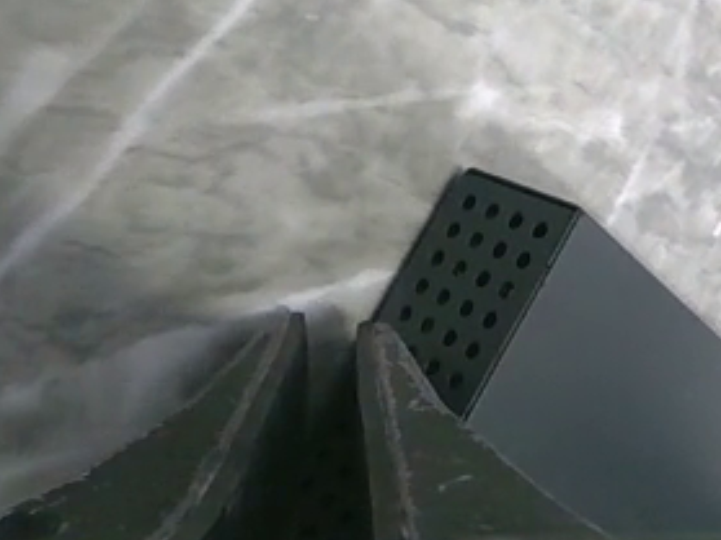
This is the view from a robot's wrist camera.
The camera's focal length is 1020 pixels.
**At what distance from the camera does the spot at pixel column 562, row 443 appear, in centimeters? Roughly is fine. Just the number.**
17

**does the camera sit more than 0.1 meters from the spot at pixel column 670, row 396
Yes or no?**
Yes.

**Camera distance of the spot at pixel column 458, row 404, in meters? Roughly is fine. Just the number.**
0.15

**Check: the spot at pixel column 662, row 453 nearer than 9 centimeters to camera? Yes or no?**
No.

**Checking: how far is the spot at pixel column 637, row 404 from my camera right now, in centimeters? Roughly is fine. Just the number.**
18

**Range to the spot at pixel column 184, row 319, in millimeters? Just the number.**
141

